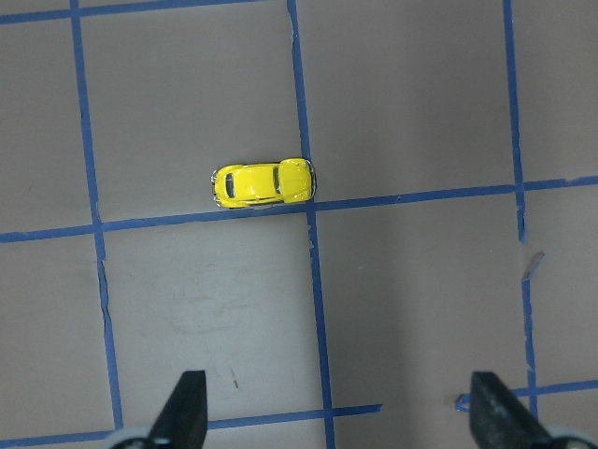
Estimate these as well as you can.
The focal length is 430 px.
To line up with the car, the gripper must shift left.
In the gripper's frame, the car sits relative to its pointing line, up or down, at 0.07m up.
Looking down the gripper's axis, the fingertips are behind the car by 0.31m.
